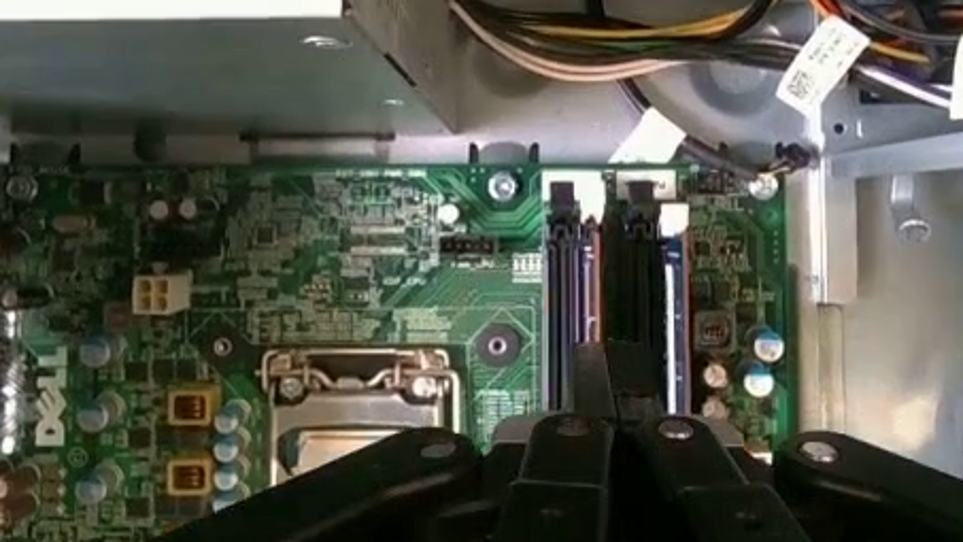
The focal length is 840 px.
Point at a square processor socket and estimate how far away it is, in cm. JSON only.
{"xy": [339, 398], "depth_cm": 22.4}
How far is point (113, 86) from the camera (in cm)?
14.3
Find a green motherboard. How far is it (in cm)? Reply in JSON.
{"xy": [154, 345], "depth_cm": 22.8}
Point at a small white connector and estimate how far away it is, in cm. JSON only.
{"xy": [160, 294], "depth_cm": 21.8}
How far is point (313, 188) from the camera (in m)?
0.231
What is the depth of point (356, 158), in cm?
23.7
